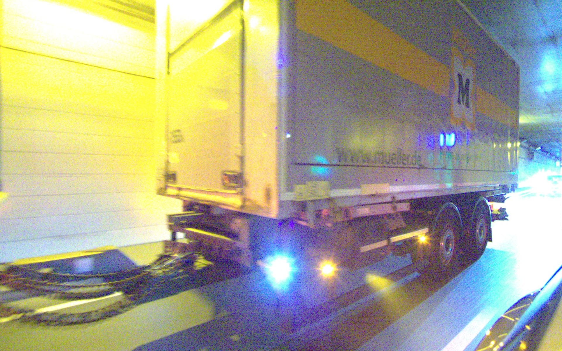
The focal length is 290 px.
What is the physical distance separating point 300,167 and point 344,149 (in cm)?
56

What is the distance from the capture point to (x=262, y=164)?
2007 mm

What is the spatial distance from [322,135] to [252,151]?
0.54 m

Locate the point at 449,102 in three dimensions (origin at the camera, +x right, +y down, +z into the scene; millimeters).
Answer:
(2353, -916, 3971)

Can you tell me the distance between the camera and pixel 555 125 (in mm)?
20129

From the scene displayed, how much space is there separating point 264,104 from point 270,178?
0.51 metres

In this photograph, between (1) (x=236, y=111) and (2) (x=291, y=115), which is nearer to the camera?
(2) (x=291, y=115)

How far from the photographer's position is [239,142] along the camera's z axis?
7.42 feet

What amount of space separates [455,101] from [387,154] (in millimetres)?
2097

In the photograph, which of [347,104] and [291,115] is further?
[347,104]

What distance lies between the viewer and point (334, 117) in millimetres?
2384

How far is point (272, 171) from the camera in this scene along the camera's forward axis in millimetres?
2015

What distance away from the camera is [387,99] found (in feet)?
9.59

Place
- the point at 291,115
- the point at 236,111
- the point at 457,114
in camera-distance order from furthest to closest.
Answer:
the point at 457,114
the point at 236,111
the point at 291,115

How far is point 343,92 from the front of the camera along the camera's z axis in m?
2.45

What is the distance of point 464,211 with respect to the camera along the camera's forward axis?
16.2ft

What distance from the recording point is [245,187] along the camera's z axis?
2.25 m

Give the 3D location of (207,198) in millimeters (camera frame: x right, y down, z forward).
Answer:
(-645, 230, 2679)

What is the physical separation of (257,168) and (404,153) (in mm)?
1770

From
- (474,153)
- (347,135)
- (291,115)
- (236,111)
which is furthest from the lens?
(474,153)

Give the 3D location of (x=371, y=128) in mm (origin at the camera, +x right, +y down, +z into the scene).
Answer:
(874, -394, 2707)

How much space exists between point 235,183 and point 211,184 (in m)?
0.37

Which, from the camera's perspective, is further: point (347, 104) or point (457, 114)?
point (457, 114)
